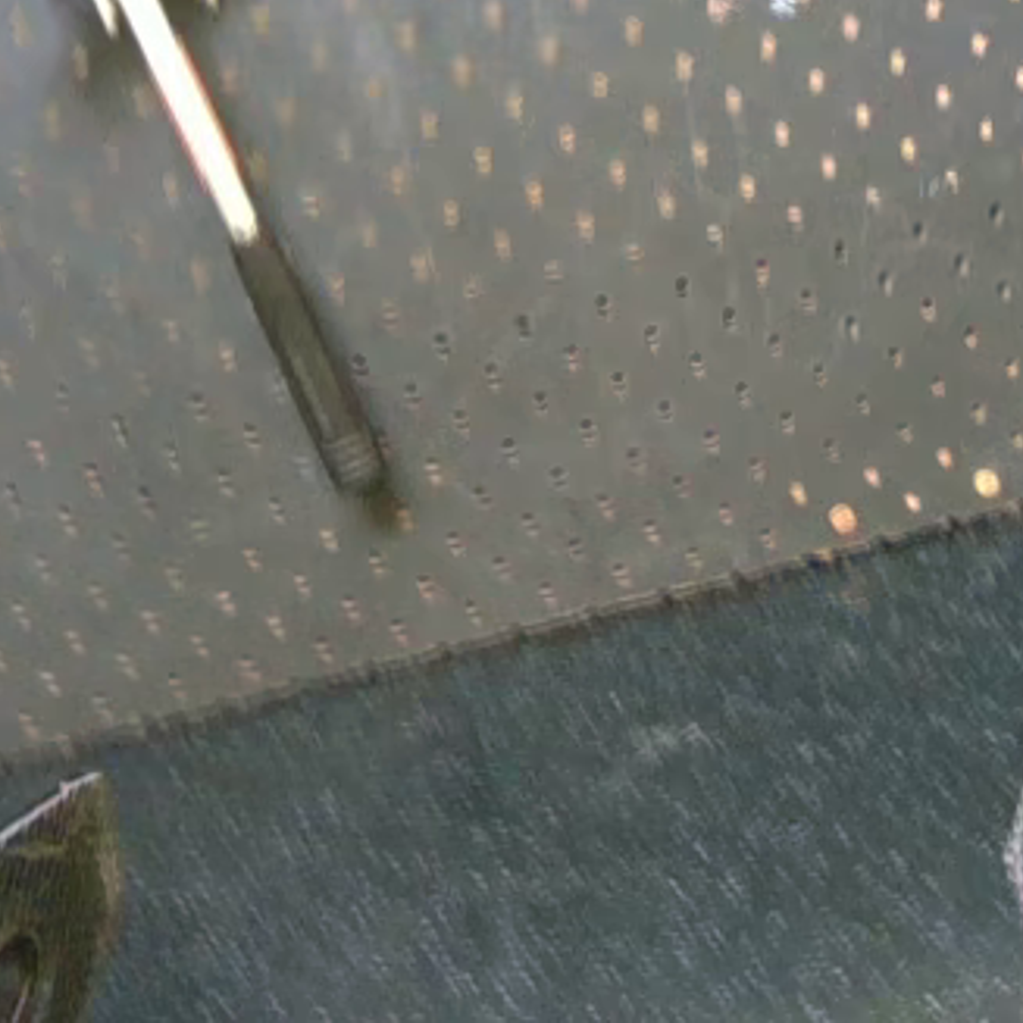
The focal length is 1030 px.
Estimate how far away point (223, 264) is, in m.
0.302
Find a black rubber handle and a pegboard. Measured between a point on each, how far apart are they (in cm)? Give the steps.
Black rubber handle: at (314, 376), depth ≈ 30.9 cm
Pegboard: at (852, 220), depth ≈ 31.7 cm
Difference in the image plane ≈ 17.2 cm
Depth difference = 31.7 − 30.9 = 0.8 cm
Total distance = √(difference in the image plane² + depth difference²) = √(17.2² + 0.8²) = 17.2 cm
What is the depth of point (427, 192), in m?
0.300
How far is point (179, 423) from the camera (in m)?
0.316
